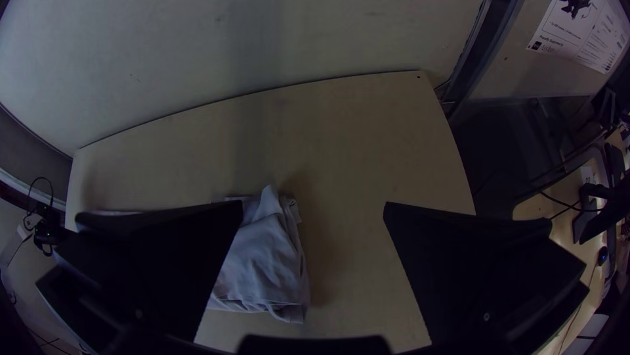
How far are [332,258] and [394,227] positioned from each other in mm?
258

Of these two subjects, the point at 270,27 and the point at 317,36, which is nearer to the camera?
the point at 270,27

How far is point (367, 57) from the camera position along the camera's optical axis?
41.9cm

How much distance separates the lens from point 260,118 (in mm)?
430

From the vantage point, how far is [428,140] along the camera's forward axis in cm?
37.3

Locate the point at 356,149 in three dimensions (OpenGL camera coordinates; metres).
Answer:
(0.072, 0.001, -0.383)

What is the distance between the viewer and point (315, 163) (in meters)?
0.381

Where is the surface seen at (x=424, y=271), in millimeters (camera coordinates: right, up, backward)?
(41, -45, -68)

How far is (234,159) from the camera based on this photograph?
400 millimetres

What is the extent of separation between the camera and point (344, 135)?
39.6 cm

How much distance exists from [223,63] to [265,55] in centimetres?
8.6

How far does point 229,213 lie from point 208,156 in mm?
359

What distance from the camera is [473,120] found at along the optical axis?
58.2 cm

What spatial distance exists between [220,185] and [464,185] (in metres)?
0.440

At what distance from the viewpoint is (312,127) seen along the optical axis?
40.9cm

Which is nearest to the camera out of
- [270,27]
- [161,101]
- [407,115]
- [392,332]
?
[392,332]

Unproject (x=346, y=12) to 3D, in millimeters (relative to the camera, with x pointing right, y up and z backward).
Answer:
(54, 229, -324)

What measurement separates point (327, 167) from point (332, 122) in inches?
3.41

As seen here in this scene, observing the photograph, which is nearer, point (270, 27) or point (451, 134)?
point (270, 27)

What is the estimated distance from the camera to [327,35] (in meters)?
0.367

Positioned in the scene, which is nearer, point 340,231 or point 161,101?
point 340,231

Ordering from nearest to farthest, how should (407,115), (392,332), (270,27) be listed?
(392,332) < (270,27) < (407,115)

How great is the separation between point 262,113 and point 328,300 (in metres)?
0.356
